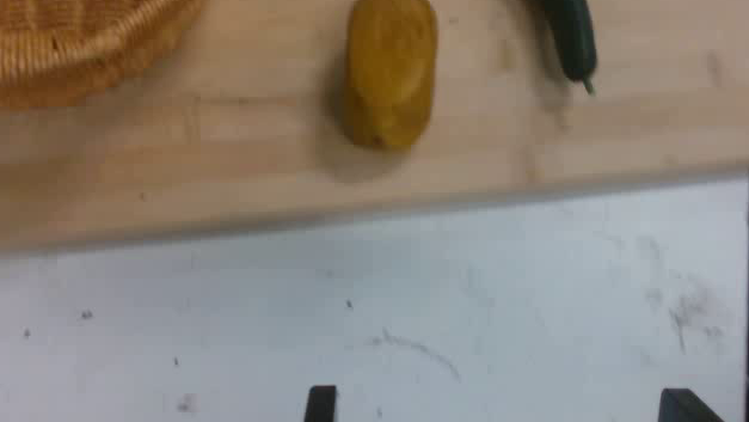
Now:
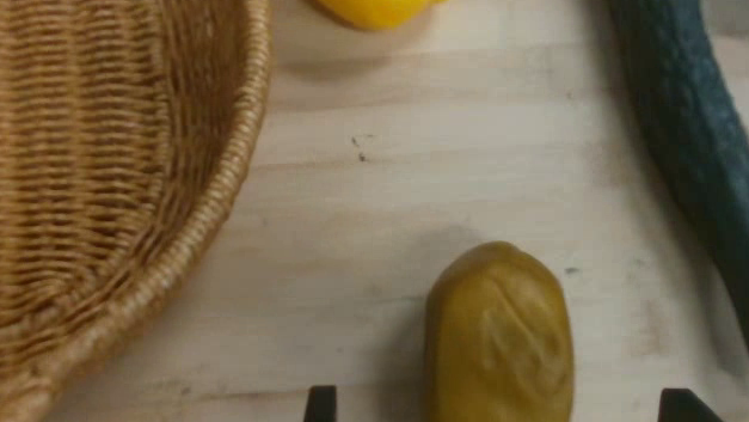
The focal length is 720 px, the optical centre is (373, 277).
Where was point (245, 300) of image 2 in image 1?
[234, 43]
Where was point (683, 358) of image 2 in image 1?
[524, 72]
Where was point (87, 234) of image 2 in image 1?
[128, 2]
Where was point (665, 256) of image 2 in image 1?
[515, 10]
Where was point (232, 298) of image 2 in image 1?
[225, 42]
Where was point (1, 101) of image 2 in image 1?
out of view
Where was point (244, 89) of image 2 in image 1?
out of view
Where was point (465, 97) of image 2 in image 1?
out of view
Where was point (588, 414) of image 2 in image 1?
[460, 108]
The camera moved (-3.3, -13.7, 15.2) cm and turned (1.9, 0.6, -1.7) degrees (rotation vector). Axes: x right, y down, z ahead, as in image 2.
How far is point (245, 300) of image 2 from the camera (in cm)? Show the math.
Same point in image 1: (234, 43)
Lens distortion: small
Corrected for the turn = (234, 43) rotated by (-1.9, -0.6, 1.7) degrees = (234, 65)
Shift in y = 65 - 300 = -235 px
Pixels from centre = 65 - 277 = -212 px
Depth = (focal length · move down - pixels from centre · move ahead) / shift = (720 · (-13.7) - (-212) · 15.2) / (-235) = (-9864 - (-3222.4)) / (-235) = -6641.6 / (-235) = 28.3 cm
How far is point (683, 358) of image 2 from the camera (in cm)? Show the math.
Same point in image 1: (524, 72)
Lens distortion: small
Corrected for the turn = (524, 72) rotated by (-1.9, -0.6, 1.7) degrees = (520, 102)
Shift in y = 102 - 358 = -256 px
Pixels from centre = 102 - 277 = -175 px
Depth = (focal length · move down - pixels from centre · move ahead) / shift = (720 · (-13.7) - (-175) · 15.2) / (-256) = (-9864 - (-2660)) / (-256) = -7204 / (-256) = 28.1 cm
